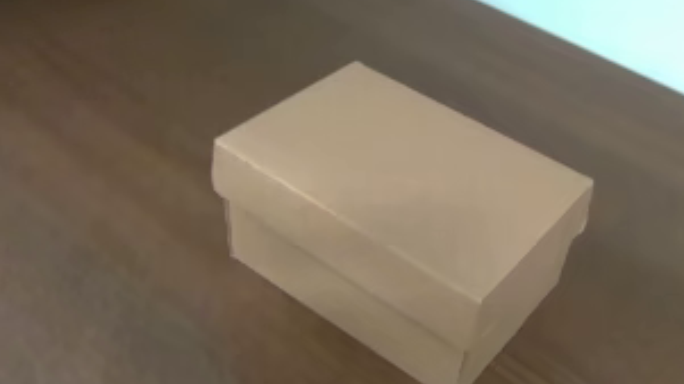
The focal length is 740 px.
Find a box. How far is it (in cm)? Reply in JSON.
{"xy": [407, 219], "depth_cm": 42.1}
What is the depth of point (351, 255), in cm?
42.2
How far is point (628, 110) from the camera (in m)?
0.724
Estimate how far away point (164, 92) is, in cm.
65.3
